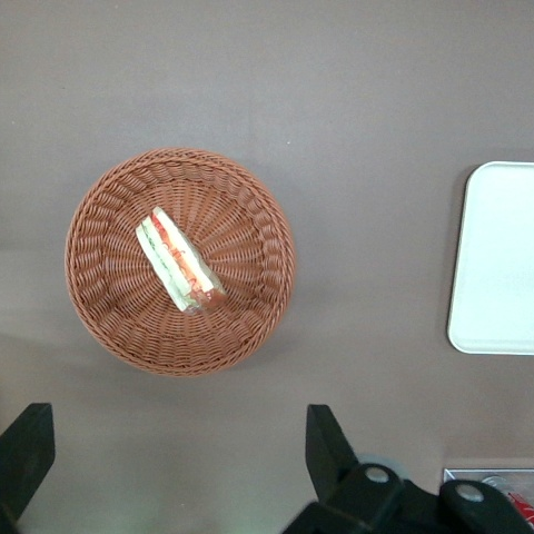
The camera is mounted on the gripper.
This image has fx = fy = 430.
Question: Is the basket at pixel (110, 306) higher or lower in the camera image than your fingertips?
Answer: higher

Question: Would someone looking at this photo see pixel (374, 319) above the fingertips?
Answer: yes

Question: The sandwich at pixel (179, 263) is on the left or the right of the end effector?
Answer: left

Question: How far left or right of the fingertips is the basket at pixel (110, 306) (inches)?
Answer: left: 5.1 in

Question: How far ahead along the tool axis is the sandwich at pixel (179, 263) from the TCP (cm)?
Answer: 34.0 cm

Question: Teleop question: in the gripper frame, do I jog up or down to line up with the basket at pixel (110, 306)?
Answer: down

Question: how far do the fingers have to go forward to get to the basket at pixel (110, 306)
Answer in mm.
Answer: 425 mm

